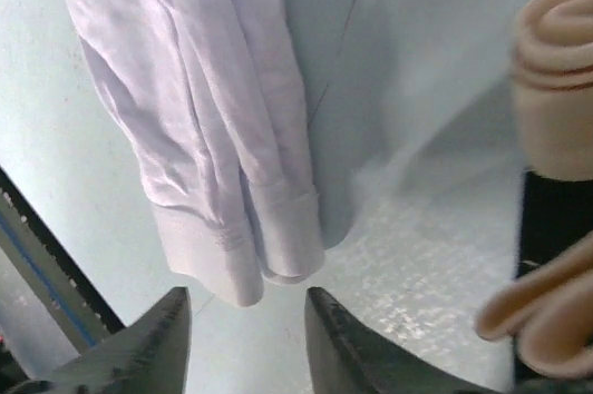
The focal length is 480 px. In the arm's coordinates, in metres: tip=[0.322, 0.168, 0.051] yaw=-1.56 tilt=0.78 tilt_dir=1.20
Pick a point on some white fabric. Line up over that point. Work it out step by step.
White fabric: pixel (182, 29)
Going straight down, the gripper lands at: (303, 255)
Offset right in the picture ≈ -0.039 m
Offset up in the picture ≈ 0.070 m
Picture right, in the arm's axes = (cos(yaw), sin(yaw)) = (cos(-1.56), sin(-1.56)) = (0.011, -1.000)
Picture up, in the arm's axes = (-sin(yaw), cos(yaw)) = (1.000, 0.011)
Move = offset right × picture right + offset up × picture up = -0.039 × (0.011, -1.000) + 0.070 × (1.000, 0.011) = (0.070, 0.040) m
New position = tip + move = (0.322, 0.168) + (0.070, 0.040) = (0.392, 0.208) m
Distance to move = √(0.070² + 0.040²) = 0.081 m
Already lined up (within 0.02 m)? 0.081 ≥ 0.02, so no
